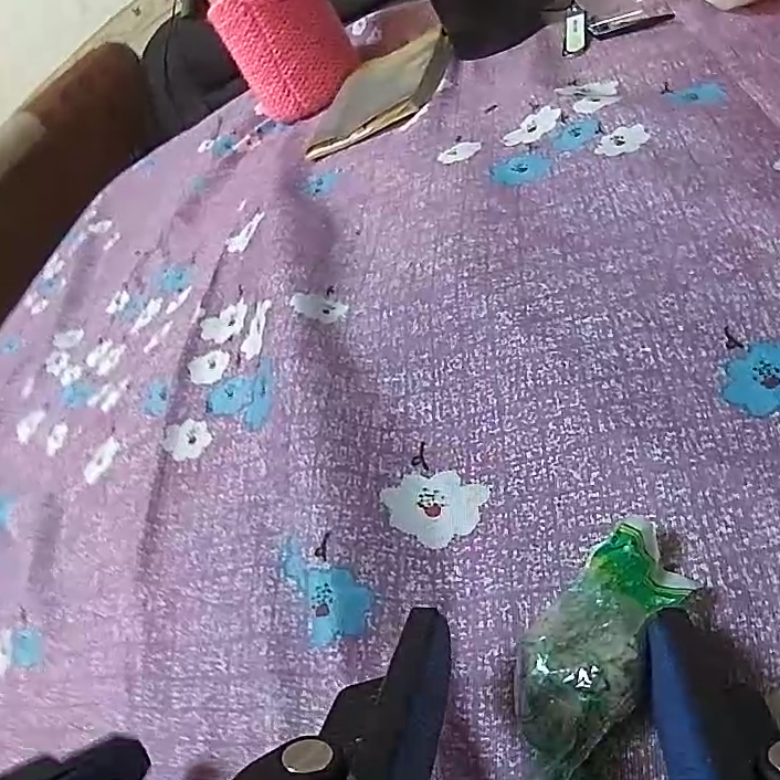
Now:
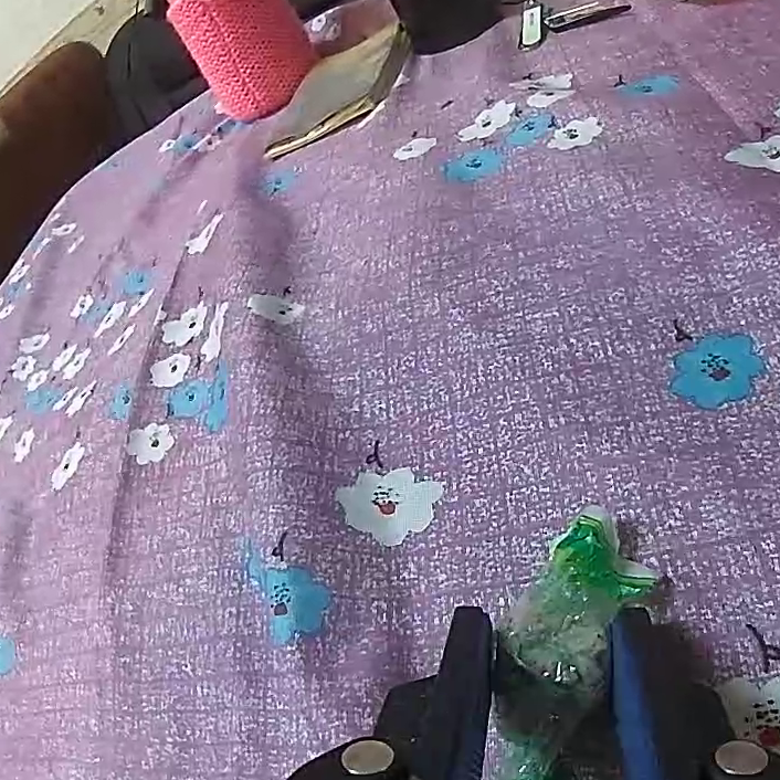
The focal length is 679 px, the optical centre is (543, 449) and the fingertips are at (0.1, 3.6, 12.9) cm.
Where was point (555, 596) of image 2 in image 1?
[586, 603]
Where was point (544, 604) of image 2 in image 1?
[574, 612]
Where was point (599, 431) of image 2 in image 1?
[649, 436]
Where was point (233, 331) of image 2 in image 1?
[276, 329]
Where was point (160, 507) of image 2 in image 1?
[197, 504]
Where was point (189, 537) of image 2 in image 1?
[225, 534]
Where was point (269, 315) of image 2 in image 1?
[312, 314]
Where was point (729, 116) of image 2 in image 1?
[777, 125]
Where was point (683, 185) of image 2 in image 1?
[733, 192]
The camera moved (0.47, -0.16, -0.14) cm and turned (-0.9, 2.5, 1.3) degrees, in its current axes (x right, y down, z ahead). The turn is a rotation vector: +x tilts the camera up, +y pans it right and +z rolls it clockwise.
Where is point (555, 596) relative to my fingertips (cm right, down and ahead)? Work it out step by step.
In image 1: (586, 603)
Lens distortion: too large to triangulate
Depth ≈ 13.5 cm
Right of the camera = (x − centre x) × depth / focal length = (555 − 543) × 13.5 / 679 = 0.2 cm
Down from the camera = (y − centre y) × depth / focal length = (596 − 449) × 13.5 / 679 = 2.9 cm
Offset = (right, down, depth) − fingertips = (0.2, 2.9, 13.5) − (0.1, 3.6, 12.9) = (0.1, -0.7, 0.6) cm
Would the fingertips close on that exact spot? maybe
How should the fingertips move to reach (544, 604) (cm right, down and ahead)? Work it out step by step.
In image 1: (574, 612)
Lens distortion: small
Corrected for the turn = (574, 612) rotated by (0.9, -2.5, -1.3) degrees = (548, 600)
Shift in x = 548 − 544 = 4 px, too small to triangulate
Depth ≈ 13.5 cm
Right of the camera = (x − centre x) × depth / focal length = (544 − 543) × 13.5 / 679 = 0.0 cm
Down from the camera = (y − centre y) × depth / focal length = (604 − 449) × 13.5 / 679 = 3.1 cm
Offset = (right, down, depth) − fingertips = (0.0, 3.1, 13.5) − (0.1, 3.6, 12.9) = (-0.1, -0.5, 0.6) cm
Would the fingertips close on that exact spot? maybe
